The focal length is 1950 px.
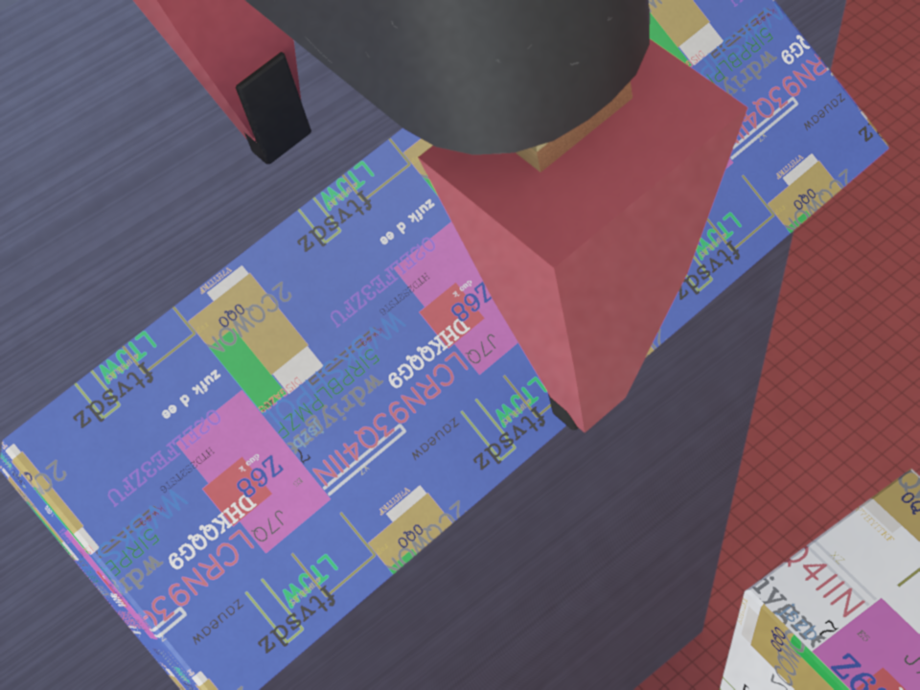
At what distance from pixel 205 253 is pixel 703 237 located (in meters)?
0.416

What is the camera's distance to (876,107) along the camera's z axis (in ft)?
6.582

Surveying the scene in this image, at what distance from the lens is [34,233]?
715mm

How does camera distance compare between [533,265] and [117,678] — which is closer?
[533,265]

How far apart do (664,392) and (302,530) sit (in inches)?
34.37

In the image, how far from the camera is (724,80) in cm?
41.9

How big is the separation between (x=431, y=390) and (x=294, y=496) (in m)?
0.035

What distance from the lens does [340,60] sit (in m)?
0.302

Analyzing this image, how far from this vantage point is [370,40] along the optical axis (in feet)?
0.936

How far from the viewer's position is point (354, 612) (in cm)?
112.4

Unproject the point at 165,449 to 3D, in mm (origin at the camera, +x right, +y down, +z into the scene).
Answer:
(-57, 20, 380)

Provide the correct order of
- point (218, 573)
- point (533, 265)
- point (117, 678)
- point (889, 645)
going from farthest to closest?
point (117, 678) → point (889, 645) → point (218, 573) → point (533, 265)

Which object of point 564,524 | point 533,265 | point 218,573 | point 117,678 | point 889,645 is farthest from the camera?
point 564,524

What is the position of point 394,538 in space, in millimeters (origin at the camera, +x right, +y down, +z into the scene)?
(-13, 38, 389)

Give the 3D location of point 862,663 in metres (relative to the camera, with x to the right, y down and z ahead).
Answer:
(0.091, 0.072, 0.443)

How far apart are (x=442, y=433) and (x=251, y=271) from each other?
1.98 inches

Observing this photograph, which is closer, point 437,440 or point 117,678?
point 437,440

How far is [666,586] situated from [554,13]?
4.111 ft

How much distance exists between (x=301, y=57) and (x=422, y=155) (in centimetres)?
46.2

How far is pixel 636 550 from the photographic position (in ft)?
4.579

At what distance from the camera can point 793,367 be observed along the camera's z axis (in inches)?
71.10

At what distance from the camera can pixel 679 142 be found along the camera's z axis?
0.989 feet

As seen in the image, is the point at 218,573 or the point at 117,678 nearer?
the point at 218,573
